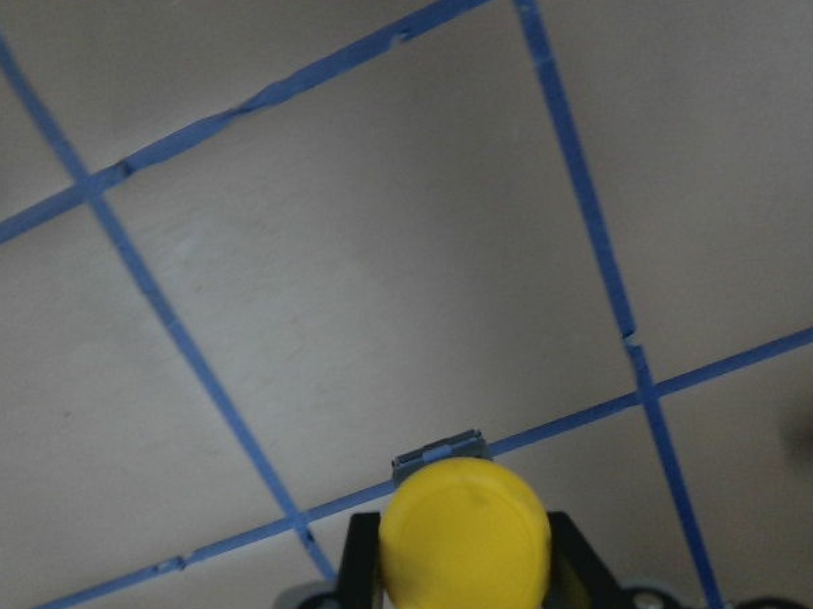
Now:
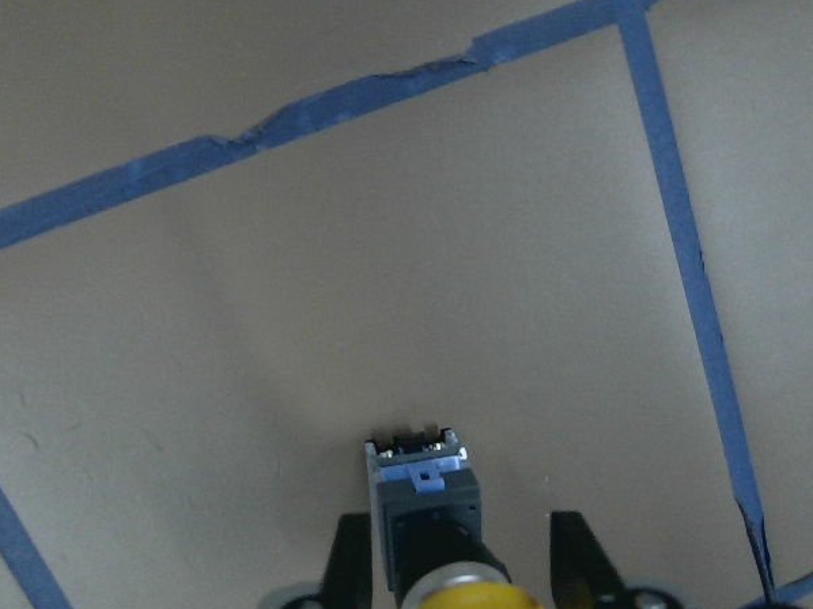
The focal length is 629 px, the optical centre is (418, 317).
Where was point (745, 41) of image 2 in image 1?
out of view
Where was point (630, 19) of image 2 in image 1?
out of view
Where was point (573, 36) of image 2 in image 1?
out of view
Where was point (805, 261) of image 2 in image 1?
out of view
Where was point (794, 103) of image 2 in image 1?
out of view
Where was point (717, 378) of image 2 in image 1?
out of view
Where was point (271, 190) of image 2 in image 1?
out of view
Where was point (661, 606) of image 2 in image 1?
on the gripper
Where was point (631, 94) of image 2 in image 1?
out of view
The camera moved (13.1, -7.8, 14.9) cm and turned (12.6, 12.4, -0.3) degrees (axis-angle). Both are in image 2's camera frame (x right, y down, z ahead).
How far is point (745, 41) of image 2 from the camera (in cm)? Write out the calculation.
Same point in image 1: out of view, so can't triangulate
Depth ≈ 20.8 cm
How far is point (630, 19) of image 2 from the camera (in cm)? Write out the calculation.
Same point in image 1: out of view, so can't triangulate
Depth ≈ 19.9 cm
